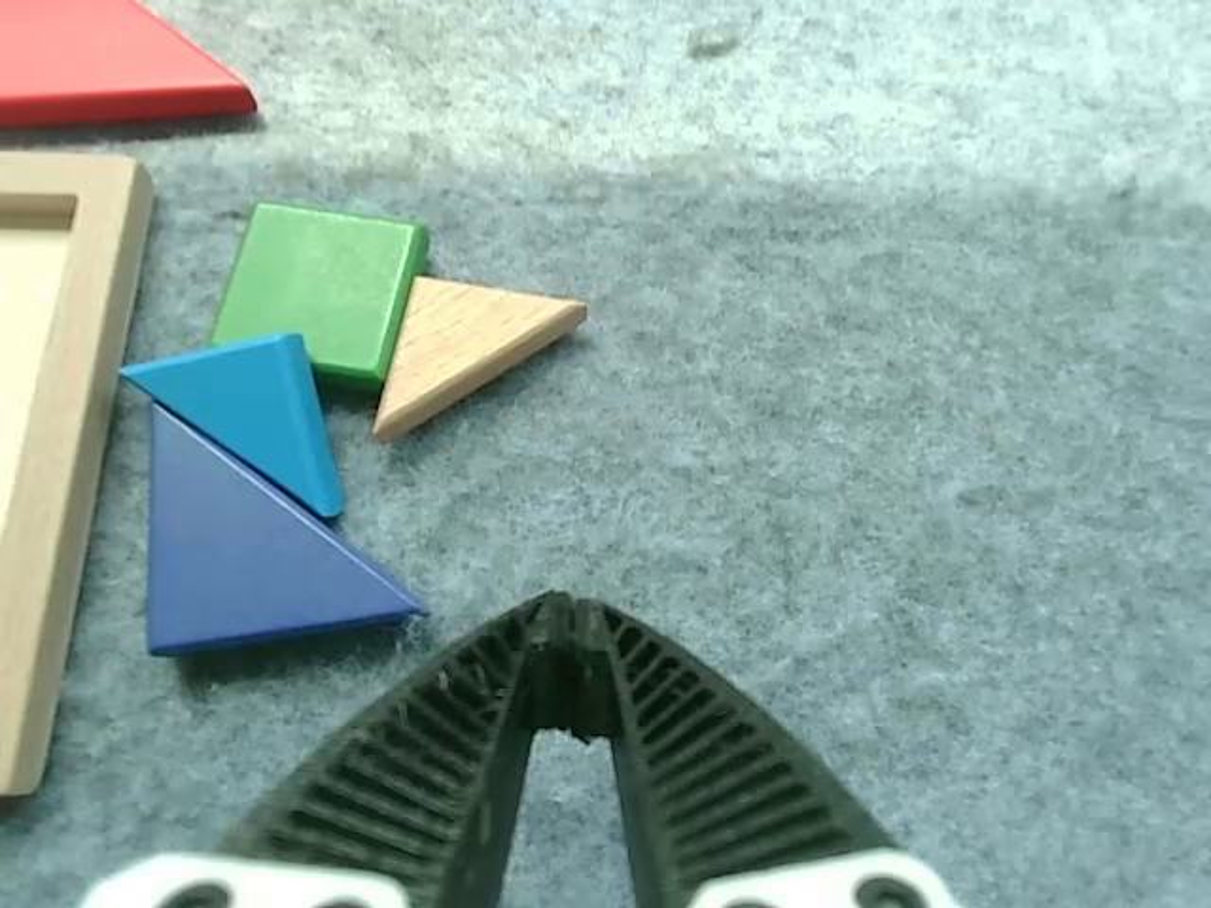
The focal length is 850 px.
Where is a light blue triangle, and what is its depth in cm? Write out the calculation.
Location: (256, 409)
Opposite edges: (225, 448), (302, 338)
Apparent span = √((302 − 225)² + (448 − 338)²) = 134 px
Real span ≈ 2.4 cm
Distance from the camera = focal length × real span ÷ apparent span = 850 × 2.4 ÷ 134 = 15.2 cm
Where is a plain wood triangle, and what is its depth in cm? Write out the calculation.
Location: (466, 341)
Opposite edges: (423, 276), (488, 383)
Apparent span = √((488 − 423)² + (383 − 276)²) = 125 px
Real span ≈ 2.5 cm
Distance from the camera = focal length × real span ÷ apparent span = 850 × 2.5 ÷ 125 = 17.0 cm
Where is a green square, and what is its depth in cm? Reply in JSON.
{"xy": [324, 284], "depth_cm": 16.6}
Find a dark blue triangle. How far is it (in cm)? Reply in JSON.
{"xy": [248, 558], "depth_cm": 14.9}
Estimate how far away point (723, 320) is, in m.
0.181
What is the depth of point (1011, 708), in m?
0.160
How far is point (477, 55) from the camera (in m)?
0.198
